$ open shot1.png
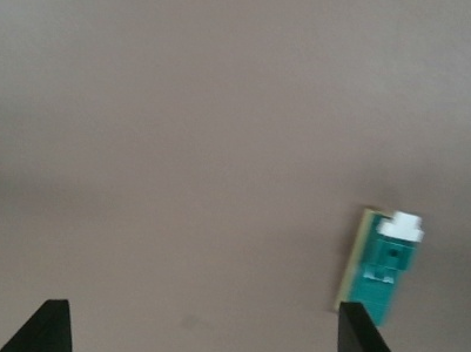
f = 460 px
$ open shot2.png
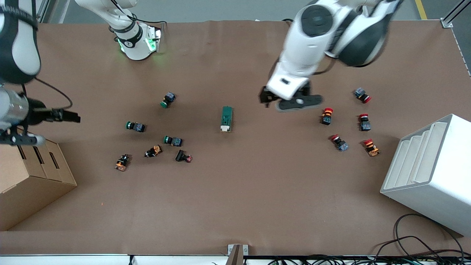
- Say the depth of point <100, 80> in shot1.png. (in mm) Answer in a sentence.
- Measured from the camera, point <100, 80> in shot1.png is 457mm away.
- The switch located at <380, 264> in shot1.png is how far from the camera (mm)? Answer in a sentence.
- The switch located at <380, 264> in shot1.png appears at a camera distance of 465mm.
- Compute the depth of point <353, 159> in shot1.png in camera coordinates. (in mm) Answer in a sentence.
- From the lens, point <353, 159> in shot1.png is about 489mm away.
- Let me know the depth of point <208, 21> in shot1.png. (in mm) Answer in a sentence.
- The estimated depth of point <208, 21> in shot1.png from the camera is 452mm.
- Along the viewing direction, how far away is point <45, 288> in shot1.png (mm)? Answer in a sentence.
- Seen from the camera, point <45, 288> in shot1.png lies at a depth of 496mm.
